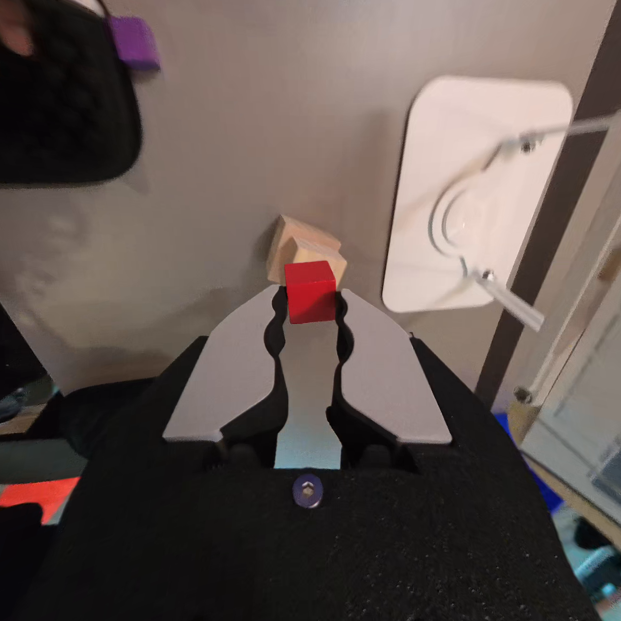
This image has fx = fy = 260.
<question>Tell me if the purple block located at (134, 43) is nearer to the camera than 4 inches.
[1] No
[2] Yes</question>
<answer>[1]</answer>
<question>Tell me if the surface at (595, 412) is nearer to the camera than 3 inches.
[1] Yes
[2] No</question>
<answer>[2]</answer>
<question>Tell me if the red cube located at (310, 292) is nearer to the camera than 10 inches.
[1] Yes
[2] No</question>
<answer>[1]</answer>
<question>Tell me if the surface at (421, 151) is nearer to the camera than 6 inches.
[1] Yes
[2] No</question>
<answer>[2]</answer>
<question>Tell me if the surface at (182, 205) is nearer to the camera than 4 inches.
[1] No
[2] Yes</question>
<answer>[1]</answer>
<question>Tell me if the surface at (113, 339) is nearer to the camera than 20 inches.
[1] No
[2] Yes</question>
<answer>[2]</answer>
